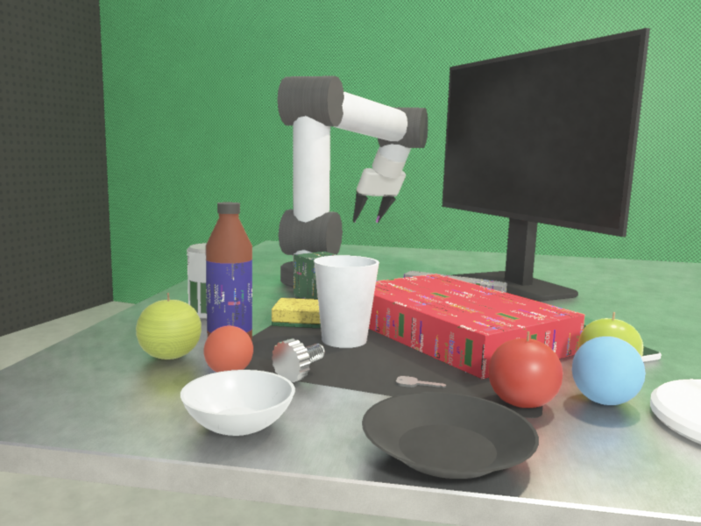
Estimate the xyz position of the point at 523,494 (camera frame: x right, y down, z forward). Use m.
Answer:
(0.137, 0.182, 0.467)

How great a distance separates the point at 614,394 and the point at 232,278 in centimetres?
47.4

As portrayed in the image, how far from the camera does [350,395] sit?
2.116ft

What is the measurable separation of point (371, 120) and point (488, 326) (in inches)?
24.77

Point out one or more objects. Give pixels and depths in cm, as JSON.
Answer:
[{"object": "ball", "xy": [608, 371], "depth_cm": 60.8}, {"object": "sponge", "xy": [296, 313], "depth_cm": 88.2}, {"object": "cup", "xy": [345, 298], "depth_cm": 78.0}, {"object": "monitor", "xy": [546, 145], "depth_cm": 108.0}]

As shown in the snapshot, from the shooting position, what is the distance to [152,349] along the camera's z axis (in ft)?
2.333

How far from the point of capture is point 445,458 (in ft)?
1.675

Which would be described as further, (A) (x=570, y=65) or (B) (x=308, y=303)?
(A) (x=570, y=65)

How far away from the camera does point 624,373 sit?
60.5cm

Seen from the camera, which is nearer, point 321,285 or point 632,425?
point 632,425

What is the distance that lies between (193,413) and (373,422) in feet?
0.534

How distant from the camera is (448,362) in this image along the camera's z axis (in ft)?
2.456

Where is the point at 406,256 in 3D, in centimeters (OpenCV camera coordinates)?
(14.4, -1.7, 152.6)

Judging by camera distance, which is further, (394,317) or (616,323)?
(394,317)

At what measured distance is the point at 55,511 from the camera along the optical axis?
1785 mm

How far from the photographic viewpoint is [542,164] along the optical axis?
109.1 cm

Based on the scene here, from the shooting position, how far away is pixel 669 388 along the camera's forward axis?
2.111 ft

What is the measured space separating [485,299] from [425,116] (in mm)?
628
